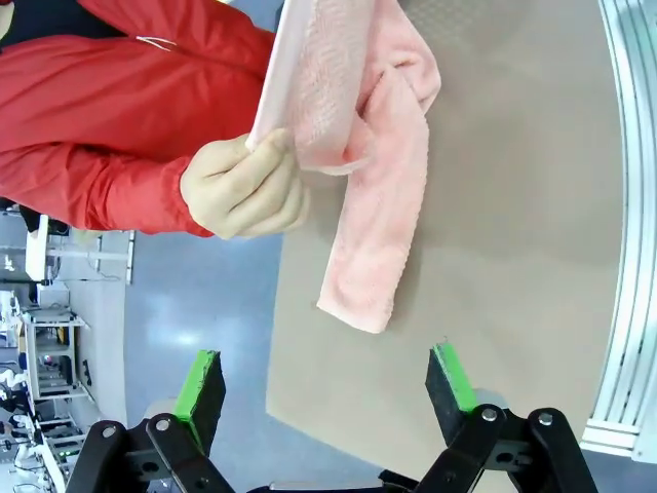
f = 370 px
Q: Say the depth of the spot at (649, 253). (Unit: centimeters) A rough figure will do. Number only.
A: 46
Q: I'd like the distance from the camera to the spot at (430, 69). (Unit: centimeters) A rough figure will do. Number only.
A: 55
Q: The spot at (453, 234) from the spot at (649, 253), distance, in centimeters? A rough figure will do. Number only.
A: 36
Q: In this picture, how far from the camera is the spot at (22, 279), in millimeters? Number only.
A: 3931
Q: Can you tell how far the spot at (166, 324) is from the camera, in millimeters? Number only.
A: 2567
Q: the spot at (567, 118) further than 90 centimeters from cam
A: no
